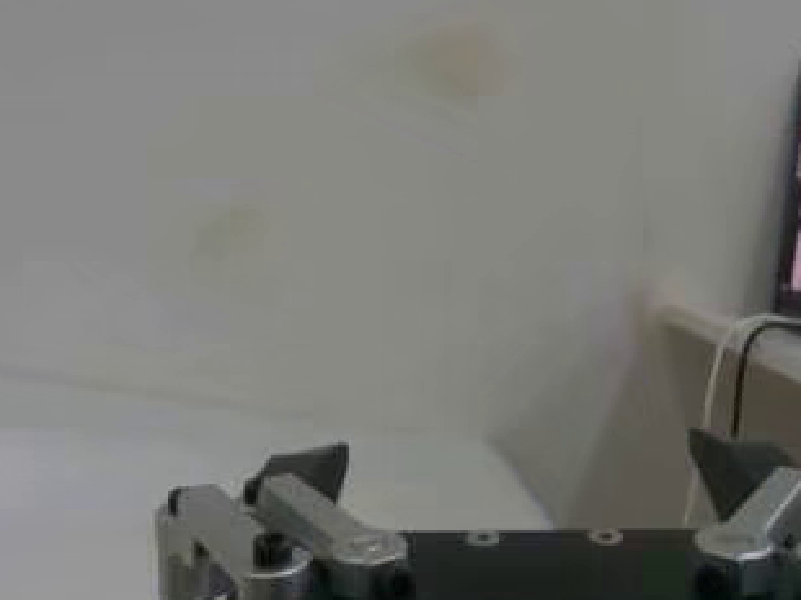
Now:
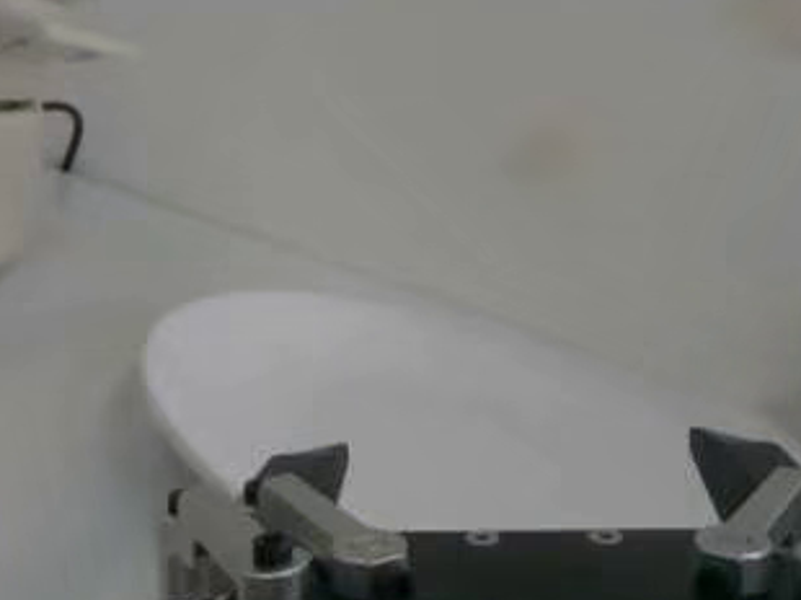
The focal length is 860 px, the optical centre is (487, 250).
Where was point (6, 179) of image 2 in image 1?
out of view
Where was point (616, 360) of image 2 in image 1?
[337, 422]
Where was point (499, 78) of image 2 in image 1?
[170, 162]
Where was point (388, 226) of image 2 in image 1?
[75, 327]
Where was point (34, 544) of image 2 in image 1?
out of view
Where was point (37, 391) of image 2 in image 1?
out of view
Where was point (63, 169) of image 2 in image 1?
out of view
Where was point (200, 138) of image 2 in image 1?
out of view
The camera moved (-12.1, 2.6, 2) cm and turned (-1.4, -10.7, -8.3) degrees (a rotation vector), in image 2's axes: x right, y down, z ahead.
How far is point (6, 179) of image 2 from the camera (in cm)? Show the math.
Same point in image 1: out of view, so can't triangulate
Depth by eye ~ 38.5 cm
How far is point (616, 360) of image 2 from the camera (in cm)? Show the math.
Same point in image 1: (337, 422)
Lens distortion: small
Without the rotation = (337, 422) rotated by (1.4, 10.7, 8.3) degrees = (478, 386)
Disparity in x = 478 - 616 = -138 px
Pixels from centre = 478 - 487 = -9 px
Depth = (focal length * move right - pixels from centre * move ahead) / disparity = (860 * (-12.1) - (-9) * 2) / (-138) = (-10406 - (-18)) / (-138) = -10388 / (-138) = 75.3 cm
